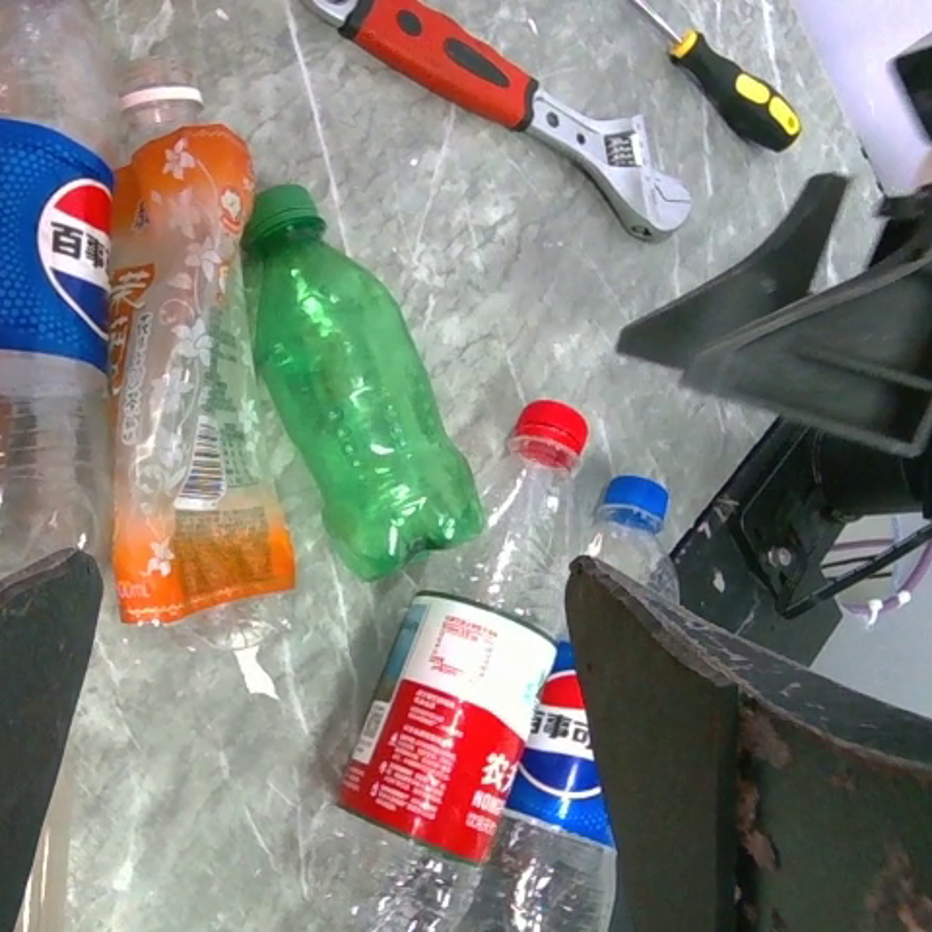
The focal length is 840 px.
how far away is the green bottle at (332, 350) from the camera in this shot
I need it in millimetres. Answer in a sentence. The estimated depth of the green bottle at (332, 350) from the camera is 311 mm.
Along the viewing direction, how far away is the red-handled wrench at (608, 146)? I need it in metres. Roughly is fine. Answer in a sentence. The distance from the camera to the red-handled wrench at (608, 146) is 0.46 m.
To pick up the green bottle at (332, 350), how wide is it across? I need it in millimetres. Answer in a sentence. The real-world width of the green bottle at (332, 350) is close to 59 mm.
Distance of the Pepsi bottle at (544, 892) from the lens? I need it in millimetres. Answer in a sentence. In this image, the depth of the Pepsi bottle at (544, 892) is roughly 348 mm.
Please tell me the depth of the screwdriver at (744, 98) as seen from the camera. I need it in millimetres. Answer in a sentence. Along the camera's viewing axis, the screwdriver at (744, 98) is 516 mm out.
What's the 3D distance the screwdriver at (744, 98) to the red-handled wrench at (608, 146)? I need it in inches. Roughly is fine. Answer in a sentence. The distance from the screwdriver at (744, 98) to the red-handled wrench at (608, 146) is 5 in.
